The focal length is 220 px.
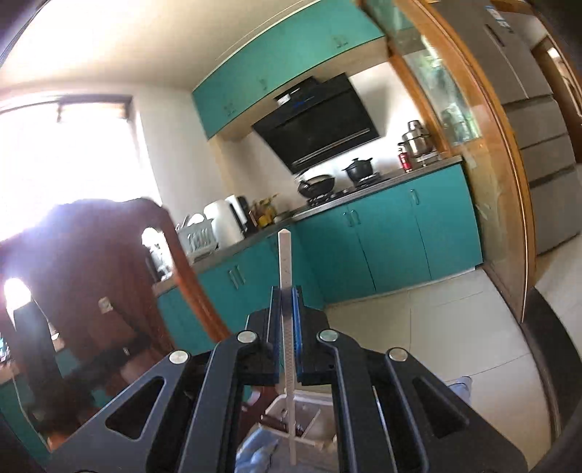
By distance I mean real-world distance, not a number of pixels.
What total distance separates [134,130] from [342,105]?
5.464 feet

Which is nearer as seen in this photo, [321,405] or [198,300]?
[321,405]

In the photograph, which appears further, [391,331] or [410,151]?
[410,151]

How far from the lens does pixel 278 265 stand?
4.435ft

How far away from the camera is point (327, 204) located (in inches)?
59.54

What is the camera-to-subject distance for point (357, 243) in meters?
1.500

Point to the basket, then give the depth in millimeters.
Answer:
[309, 411], 277 millimeters

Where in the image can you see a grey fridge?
(538, 109)

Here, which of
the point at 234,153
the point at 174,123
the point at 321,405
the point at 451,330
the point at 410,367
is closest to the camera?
the point at 410,367

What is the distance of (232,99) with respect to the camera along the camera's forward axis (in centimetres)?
164.9

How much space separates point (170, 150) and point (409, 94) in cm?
202.7

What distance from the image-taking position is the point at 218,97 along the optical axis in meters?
1.698

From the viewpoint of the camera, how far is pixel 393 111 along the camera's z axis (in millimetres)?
1540

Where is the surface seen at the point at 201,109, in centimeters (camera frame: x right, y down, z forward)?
(-83.9, -123.1, 181.1)

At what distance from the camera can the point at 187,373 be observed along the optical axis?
0.201ft

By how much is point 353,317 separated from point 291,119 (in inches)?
61.94

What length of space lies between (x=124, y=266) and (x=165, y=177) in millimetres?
1345

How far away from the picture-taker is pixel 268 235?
1.372 meters

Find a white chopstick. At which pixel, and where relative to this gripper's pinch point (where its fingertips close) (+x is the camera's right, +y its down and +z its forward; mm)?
[284, 262], offset (-3, -20, 7)

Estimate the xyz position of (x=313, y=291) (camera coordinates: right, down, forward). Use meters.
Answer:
(0.192, 0.412, 1.636)
